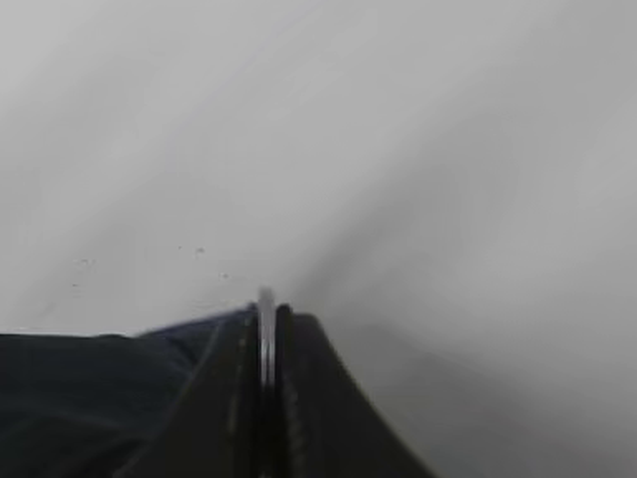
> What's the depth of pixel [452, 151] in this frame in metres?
0.357
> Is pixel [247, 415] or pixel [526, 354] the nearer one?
pixel [247, 415]
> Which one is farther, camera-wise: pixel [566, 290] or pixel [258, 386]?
pixel [566, 290]
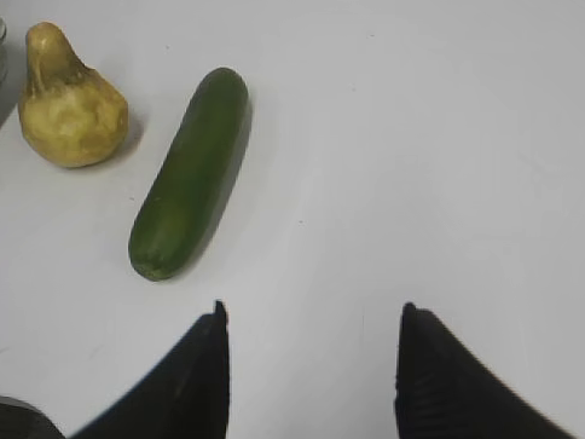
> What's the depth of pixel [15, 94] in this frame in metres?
0.455
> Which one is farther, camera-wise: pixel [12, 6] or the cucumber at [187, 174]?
pixel [12, 6]
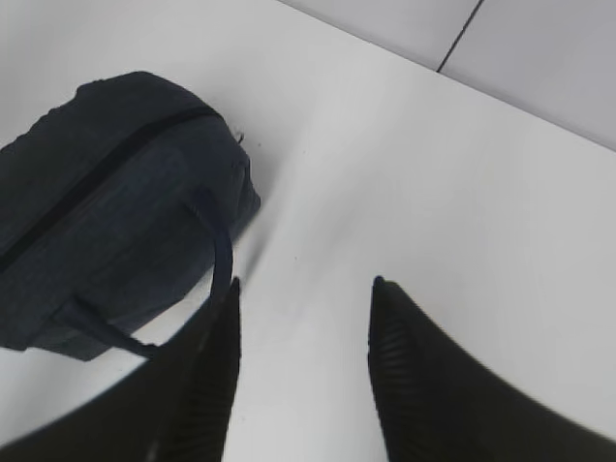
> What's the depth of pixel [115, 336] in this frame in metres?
0.347
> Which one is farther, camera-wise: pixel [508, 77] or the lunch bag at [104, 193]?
pixel [508, 77]
